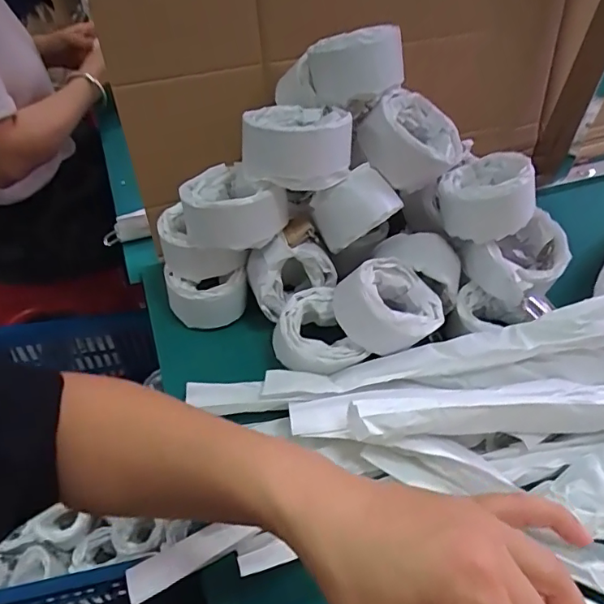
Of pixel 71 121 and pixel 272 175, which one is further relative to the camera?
pixel 71 121

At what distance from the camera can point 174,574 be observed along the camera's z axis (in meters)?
0.345

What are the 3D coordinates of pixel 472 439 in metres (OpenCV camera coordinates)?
(0.147, 0.119, 0.430)

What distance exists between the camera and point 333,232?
0.484 m

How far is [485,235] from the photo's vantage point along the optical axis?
0.495 m

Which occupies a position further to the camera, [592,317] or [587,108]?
[587,108]

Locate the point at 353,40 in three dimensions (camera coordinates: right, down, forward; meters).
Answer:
(0.046, -0.235, 0.446)

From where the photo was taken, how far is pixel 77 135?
973 millimetres

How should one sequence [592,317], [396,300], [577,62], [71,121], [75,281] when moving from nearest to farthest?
[592,317], [396,300], [577,62], [71,121], [75,281]

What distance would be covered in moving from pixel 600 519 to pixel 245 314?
0.368m

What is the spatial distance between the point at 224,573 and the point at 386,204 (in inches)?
13.52

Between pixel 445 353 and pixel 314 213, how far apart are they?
0.183 m

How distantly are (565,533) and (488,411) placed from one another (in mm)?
149

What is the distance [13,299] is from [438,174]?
87.4cm

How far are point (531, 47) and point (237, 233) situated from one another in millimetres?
509

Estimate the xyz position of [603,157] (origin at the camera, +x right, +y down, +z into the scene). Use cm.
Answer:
(49.3, -23.6, 81.4)

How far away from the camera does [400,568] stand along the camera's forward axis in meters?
0.194

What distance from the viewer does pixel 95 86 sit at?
85.6 cm

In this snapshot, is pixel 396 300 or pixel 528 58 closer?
pixel 396 300

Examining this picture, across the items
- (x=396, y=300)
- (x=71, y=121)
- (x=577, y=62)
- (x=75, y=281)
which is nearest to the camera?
(x=396, y=300)

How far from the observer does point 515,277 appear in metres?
0.480

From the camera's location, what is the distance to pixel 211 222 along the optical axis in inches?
18.03

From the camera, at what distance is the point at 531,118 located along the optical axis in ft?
2.427
